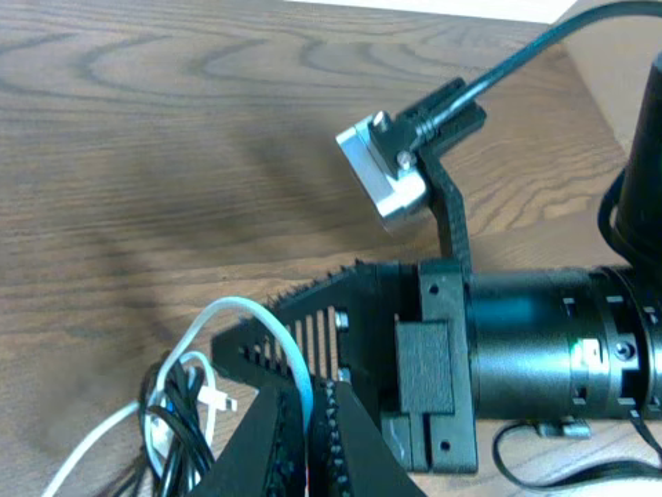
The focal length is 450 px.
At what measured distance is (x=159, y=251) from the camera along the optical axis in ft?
1.22

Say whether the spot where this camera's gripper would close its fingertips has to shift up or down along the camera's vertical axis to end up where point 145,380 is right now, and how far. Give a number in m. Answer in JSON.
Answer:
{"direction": "down", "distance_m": 0.065}

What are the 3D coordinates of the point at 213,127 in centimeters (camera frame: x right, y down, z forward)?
(-11.8, -12.0, 44.0)

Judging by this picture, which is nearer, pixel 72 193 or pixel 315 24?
pixel 72 193

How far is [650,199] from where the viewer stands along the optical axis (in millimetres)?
130

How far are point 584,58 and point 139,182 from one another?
2.591ft

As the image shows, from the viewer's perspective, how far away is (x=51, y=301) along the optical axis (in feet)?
1.06

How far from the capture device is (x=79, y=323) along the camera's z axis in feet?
1.07

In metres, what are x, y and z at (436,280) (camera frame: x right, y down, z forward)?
(0.031, 0.010, 0.134)

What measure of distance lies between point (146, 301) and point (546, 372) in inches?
11.81

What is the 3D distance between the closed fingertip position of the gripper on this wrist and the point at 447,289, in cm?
6.0

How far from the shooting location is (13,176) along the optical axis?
1.118 ft

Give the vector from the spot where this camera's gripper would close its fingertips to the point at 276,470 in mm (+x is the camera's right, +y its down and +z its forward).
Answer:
(-2, -1, -29)

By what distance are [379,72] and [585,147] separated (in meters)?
0.38

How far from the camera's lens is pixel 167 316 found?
0.36m

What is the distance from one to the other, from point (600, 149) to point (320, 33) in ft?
1.65

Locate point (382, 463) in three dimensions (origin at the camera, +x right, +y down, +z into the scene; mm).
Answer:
(7, 30, 63)

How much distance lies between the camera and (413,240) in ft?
1.65

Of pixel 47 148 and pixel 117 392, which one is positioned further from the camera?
pixel 47 148

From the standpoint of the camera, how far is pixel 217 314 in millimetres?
374

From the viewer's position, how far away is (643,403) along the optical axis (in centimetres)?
14.5

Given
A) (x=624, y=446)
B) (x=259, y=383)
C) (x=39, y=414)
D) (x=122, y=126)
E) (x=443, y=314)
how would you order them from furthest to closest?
(x=624, y=446)
(x=122, y=126)
(x=39, y=414)
(x=259, y=383)
(x=443, y=314)

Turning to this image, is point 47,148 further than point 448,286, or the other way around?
point 47,148

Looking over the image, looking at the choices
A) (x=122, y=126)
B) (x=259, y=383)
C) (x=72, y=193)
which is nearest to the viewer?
(x=259, y=383)

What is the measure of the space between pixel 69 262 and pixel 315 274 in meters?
0.21

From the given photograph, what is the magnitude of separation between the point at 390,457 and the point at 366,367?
95mm

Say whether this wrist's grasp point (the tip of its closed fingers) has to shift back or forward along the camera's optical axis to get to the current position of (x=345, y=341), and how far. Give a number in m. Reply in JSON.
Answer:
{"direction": "forward", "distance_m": 0.069}
